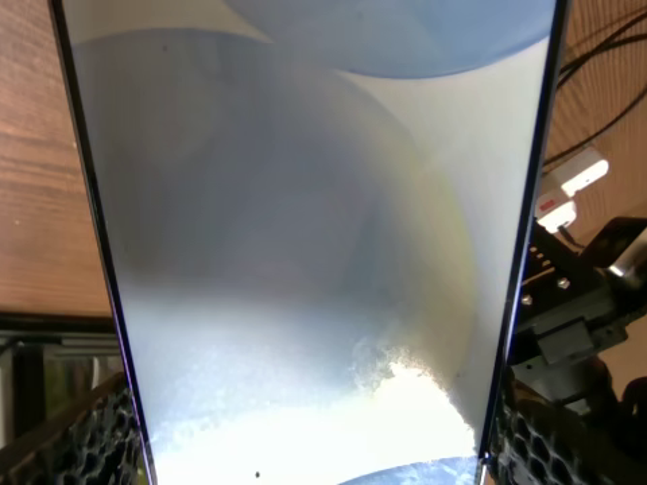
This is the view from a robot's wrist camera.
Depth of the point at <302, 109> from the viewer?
66 mm
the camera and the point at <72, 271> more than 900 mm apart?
no
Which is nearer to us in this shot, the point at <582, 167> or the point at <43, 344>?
the point at <43, 344>
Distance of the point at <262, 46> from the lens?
62 mm
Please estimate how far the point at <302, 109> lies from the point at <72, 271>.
371 mm
